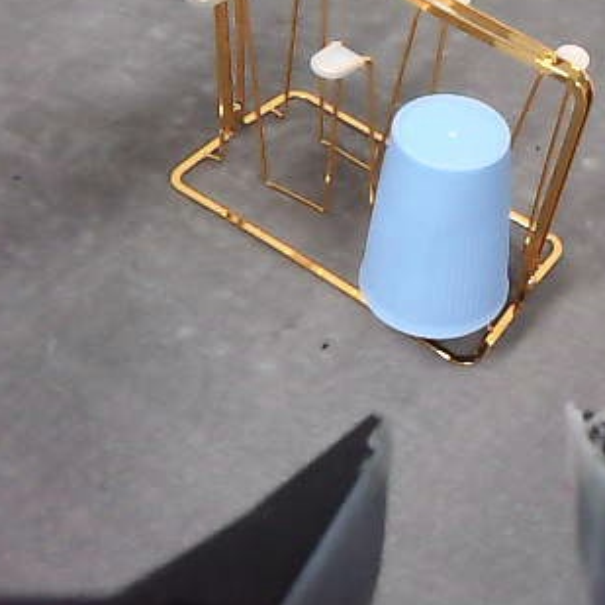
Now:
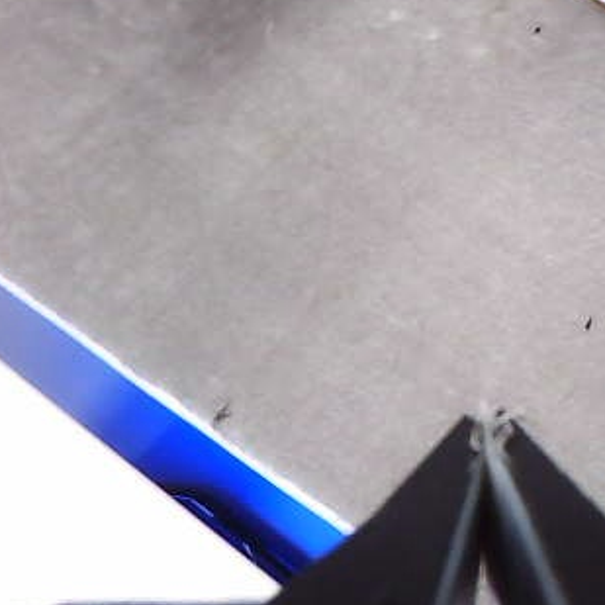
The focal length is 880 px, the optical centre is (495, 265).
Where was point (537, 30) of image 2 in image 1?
[325, 346]
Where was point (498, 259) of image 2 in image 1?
hidden
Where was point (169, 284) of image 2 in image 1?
out of view
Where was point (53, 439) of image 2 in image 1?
out of view
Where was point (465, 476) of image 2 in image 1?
on the gripper
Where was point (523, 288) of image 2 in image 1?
out of view
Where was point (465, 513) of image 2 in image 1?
on the gripper
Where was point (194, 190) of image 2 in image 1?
out of view
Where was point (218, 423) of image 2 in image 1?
out of view
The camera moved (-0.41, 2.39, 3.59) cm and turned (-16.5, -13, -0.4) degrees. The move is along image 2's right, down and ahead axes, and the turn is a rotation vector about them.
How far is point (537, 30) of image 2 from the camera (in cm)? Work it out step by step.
Same point in image 1: (325, 346)
Lens distortion: small
With the camera's turn undone = (325, 346) rotated by (16.5, 13, 0.4) degrees = (527, 89)
Disparity in y = 89 - 30 = 59 px
Pixels from centre = 89 - 265 = -176 px
Depth = (focal length * move down - pixels from centre * move ahead) / disparity = (880 * 2.39 - (-176) * 3.59) / 59 = (2103.2 - (-631.84)) / 59 = 2735.04 / 59 = 46.4 cm
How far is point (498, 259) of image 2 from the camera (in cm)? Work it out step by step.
Same point in image 1: hidden, so can't triangulate
Estimated depth ≈ 40.5 cm
